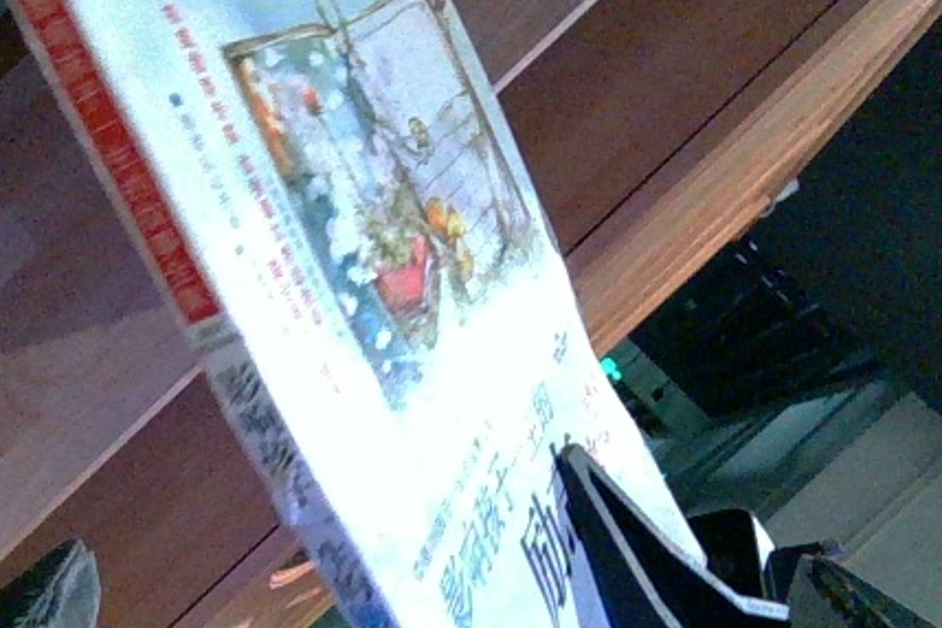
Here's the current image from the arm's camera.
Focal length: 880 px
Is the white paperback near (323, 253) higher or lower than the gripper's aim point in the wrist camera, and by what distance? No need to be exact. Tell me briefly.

Offset is 2 cm up.

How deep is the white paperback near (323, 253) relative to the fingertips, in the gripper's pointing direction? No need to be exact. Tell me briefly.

The white paperback near (323, 253): 5 cm.

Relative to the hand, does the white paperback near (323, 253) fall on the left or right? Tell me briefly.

left

